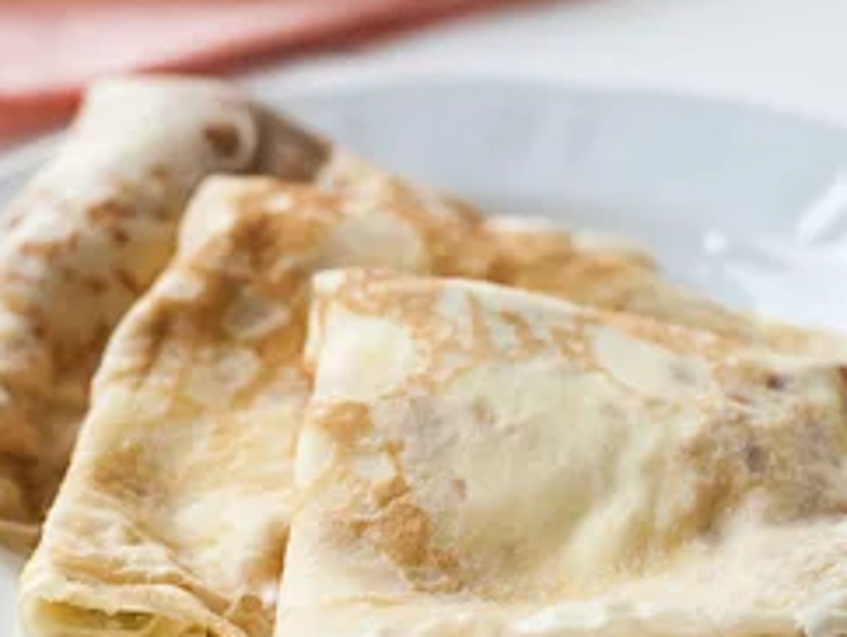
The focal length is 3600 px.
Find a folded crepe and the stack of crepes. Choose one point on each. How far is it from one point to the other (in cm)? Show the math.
Folded crepe: pixel (243, 411), depth: about 51.9 cm
Stack of crepes: pixel (407, 446), depth: about 49.0 cm
Offset in the image plane: about 2.6 cm
Depth offset = 51.9 - 49.0 = 2.9 cm
Distance = sqrt(offset in the image plane^2 + depth offset^2) = sqrt(2.6^2 + 2.9^2) = 3.9 cm
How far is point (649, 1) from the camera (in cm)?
73.0
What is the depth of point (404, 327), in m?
0.51
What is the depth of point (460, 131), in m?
0.61
